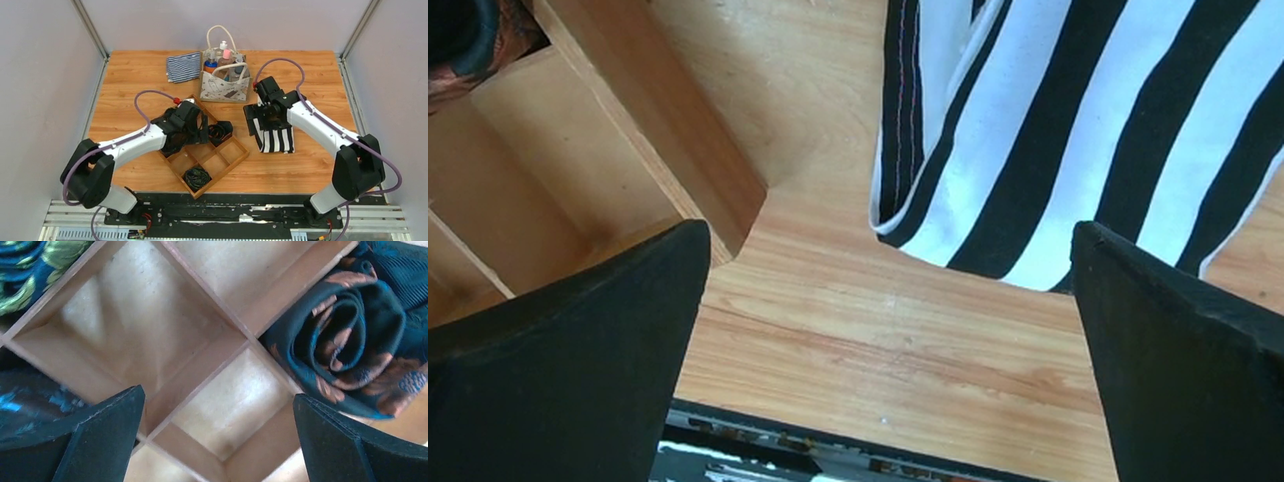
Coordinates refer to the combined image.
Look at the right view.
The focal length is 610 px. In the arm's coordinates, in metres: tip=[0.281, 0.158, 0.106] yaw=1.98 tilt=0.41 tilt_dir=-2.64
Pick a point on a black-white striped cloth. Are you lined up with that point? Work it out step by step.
Black-white striped cloth: at (1153, 18)
Spot straight below the gripper: (904, 118)
Gap right in the image ≈ 0.076 m
Gap up in the image ≈ 0.040 m
Image right, in the arm's axes = (cos(yaw), sin(yaw)) = (cos(1.98), sin(1.98)) = (-0.398, 0.917)
Image up, in the arm's axes = (-sin(yaw), cos(yaw)) = (-0.917, -0.398)
Move = gap right × image right + gap up × image up = 0.076 × (-0.398, 0.917) + 0.040 × (-0.917, -0.398) = (-0.067, 0.054) m
Target = tip + move = (0.281, 0.158) + (-0.067, 0.054) = (0.214, 0.212) m
Length of the move = √((-0.067)² + 0.054²) = 0.086 m
Lined up (within 0.02 m)? 0.086 ≥ 0.02, so no
